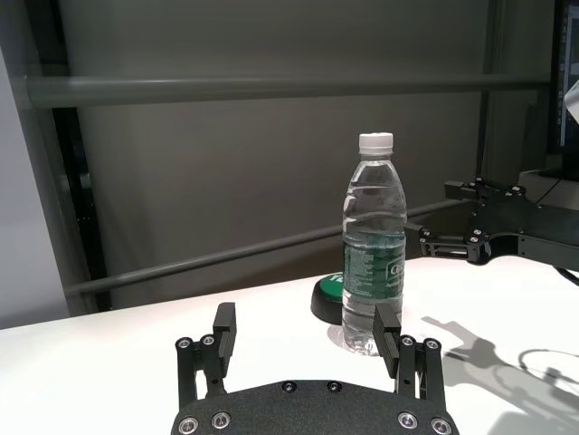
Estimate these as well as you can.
closest to lens, the point at (314, 254) or the point at (516, 134) ... The point at (314, 254)
the point at (136, 261) camera range ... 86.1 centimetres
extra depth of the point at (430, 184) over the point at (119, 24) ... 47.8 centimetres
distance the point at (430, 184) to the point at (326, 268) ... 47.5 centimetres
nearer the camera, the point at (326, 268) or the point at (558, 64) ... The point at (558, 64)
line length the point at (558, 64) to the point at (314, 254) ... 76.8 centimetres
